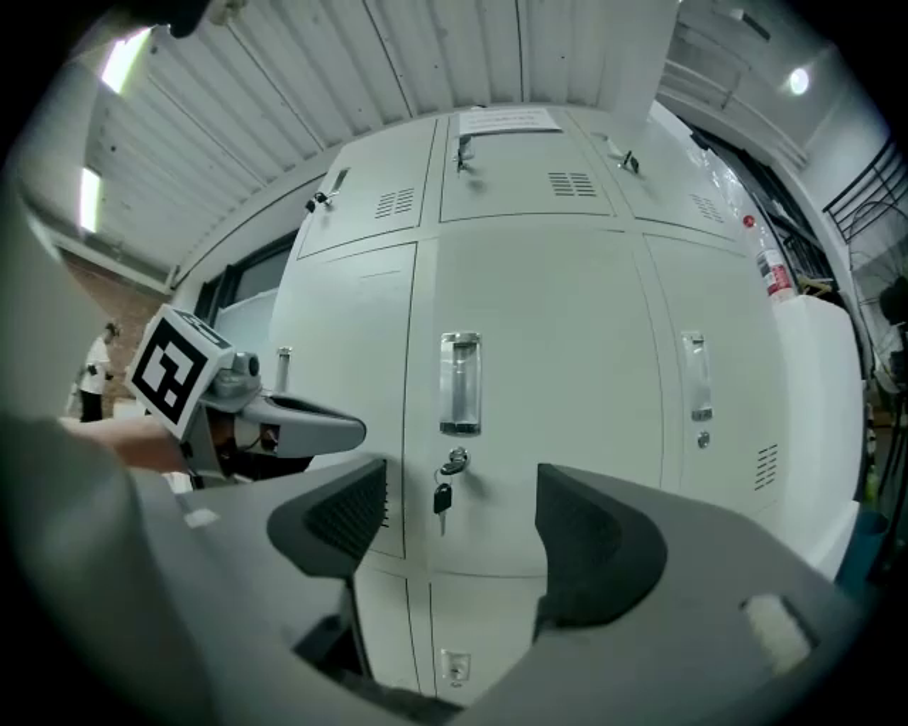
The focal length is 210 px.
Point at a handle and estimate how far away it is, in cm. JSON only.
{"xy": [458, 382], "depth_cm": 22.9}
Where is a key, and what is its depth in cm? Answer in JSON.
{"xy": [443, 496], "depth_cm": 16.8}
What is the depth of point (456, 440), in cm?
21.8
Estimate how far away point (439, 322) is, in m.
0.248
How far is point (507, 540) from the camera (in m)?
0.186
